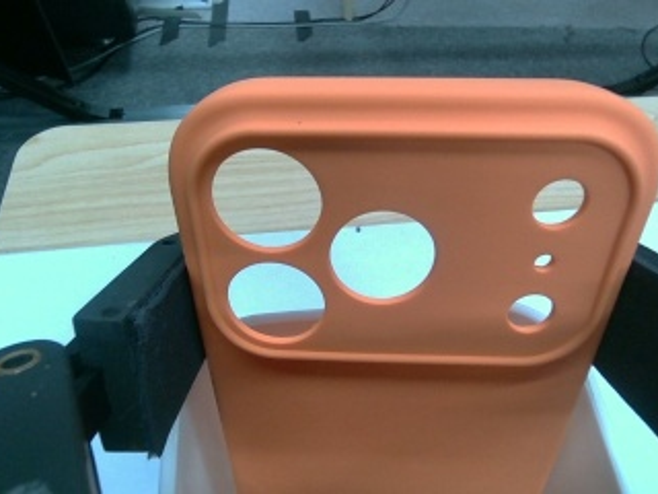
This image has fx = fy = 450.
How long would a straight line from pixel (564, 56) to the orange phone case seen at (410, 309) be? [mm] A rough figure will do. Reply in plain English.
They're about 1569mm apart.
Find the distance between pixel (192, 145) and pixel (453, 390). [mm] A rough figure will do. Reply in plain English.
Best guess: 65mm.
Find the distance between the orange phone case seen at (410, 309) and the camera. [mm] A rough figure will do. Reply in plain English.
It's 79mm away.
i need the depth for pixel (523, 219)
[mm] A rough figure will do. Reply in plain English.
Depth: 70mm.
What's the depth to pixel (385, 221)? [mm] A rough figure will do. Reply in plain English.
Depth: 256mm.
